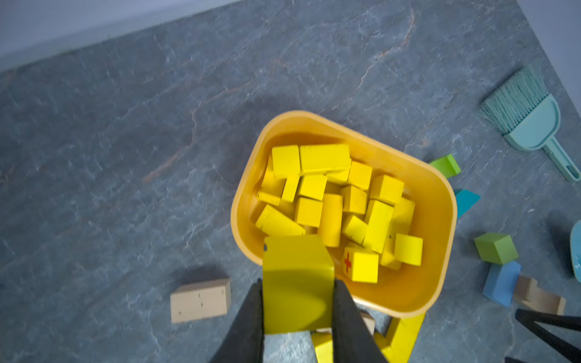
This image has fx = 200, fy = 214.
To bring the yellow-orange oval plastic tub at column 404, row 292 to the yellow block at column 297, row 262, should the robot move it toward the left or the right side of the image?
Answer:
left
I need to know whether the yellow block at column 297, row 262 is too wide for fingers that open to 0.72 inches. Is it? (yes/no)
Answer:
yes
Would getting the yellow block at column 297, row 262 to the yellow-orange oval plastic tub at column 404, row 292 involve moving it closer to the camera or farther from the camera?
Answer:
farther
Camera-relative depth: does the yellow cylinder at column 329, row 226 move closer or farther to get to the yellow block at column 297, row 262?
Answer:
closer
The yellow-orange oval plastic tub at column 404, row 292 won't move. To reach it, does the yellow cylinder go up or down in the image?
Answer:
down
